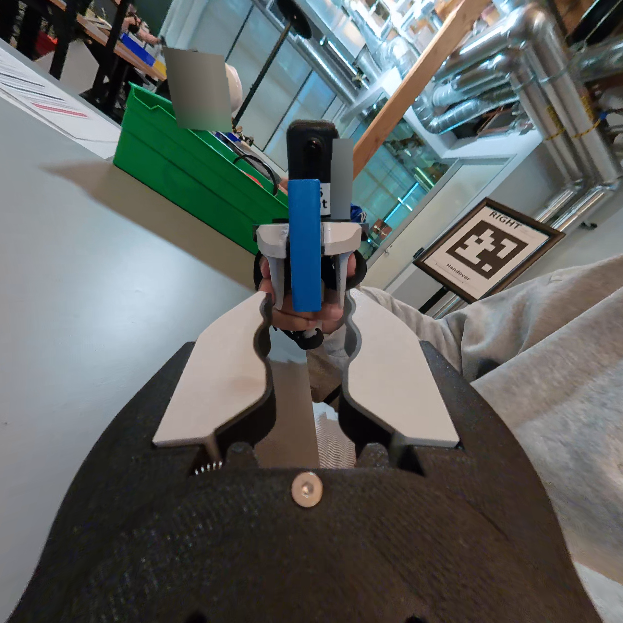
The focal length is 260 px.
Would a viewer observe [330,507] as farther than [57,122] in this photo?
No

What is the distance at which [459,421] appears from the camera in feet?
0.22

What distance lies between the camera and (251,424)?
6.9 centimetres

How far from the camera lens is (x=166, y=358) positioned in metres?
0.18

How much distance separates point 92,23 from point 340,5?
2974 mm

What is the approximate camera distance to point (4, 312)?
13.9 centimetres

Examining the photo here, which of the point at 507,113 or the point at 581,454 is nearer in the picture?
the point at 581,454

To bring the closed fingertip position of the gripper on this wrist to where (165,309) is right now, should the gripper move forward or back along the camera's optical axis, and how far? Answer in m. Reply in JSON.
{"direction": "forward", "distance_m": 0.076}

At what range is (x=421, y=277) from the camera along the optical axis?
3117 millimetres

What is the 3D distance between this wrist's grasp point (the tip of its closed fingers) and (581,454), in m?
0.24

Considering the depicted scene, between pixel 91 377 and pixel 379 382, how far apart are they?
0.16 m

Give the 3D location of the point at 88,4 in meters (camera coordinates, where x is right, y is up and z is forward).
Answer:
(-2.237, 3.088, 2.625)

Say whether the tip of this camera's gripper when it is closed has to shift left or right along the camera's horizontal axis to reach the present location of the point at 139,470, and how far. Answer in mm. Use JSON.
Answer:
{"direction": "left", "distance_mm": 36}

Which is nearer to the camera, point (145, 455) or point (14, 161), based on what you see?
point (145, 455)

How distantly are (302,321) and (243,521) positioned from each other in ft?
0.64

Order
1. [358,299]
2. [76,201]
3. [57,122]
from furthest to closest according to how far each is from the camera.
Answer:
[57,122], [76,201], [358,299]

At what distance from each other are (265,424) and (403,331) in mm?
57

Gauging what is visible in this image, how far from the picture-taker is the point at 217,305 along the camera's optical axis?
0.899ft

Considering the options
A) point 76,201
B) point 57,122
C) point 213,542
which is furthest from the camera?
point 57,122

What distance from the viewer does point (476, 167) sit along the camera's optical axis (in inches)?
129.16

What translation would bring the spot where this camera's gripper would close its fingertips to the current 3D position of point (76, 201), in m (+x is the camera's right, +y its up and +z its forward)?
(-0.223, 0.095, 0.105)

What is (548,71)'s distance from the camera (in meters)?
1.83

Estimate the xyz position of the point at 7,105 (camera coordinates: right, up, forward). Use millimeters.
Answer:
(-346, 234, 298)

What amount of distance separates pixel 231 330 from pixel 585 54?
10.494ft

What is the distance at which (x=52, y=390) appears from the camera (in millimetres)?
127

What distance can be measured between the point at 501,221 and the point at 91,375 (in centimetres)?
100.5

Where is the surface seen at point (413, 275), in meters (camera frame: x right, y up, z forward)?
(1.235, 0.436, 3.153)
